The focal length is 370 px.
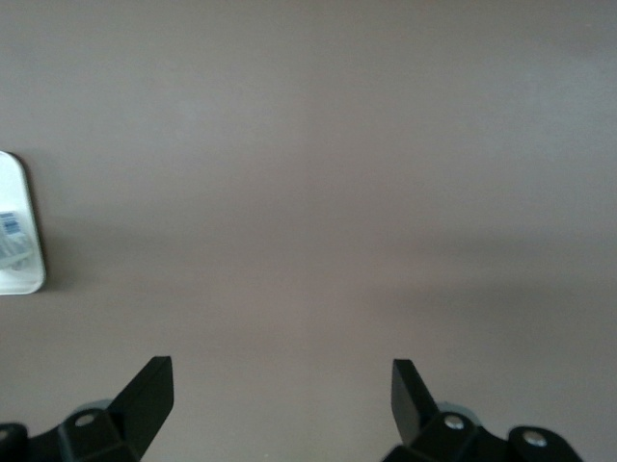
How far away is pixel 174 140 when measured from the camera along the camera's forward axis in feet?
1.732

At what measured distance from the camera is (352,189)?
0.527 meters

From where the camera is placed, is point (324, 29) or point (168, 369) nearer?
point (168, 369)

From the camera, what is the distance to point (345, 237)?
0.542 m

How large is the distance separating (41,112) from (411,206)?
546mm

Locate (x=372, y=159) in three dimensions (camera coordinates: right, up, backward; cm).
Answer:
(8.5, 10.2, -51.7)

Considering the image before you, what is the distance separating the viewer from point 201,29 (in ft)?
1.628

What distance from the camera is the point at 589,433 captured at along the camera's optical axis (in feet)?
1.909

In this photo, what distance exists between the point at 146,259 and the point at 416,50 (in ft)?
1.599

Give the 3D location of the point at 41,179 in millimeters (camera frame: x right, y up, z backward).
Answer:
(-402, 79, -552)

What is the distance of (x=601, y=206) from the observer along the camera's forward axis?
1.677ft

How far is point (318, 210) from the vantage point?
0.536 m

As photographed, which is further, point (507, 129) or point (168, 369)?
point (507, 129)

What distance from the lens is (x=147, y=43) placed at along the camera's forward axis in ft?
1.653

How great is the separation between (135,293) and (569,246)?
64.8 centimetres

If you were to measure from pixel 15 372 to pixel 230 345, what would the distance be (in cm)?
37.5

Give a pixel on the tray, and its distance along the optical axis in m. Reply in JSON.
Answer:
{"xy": [25, 274], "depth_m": 0.573}

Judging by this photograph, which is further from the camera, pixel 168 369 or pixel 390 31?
pixel 390 31
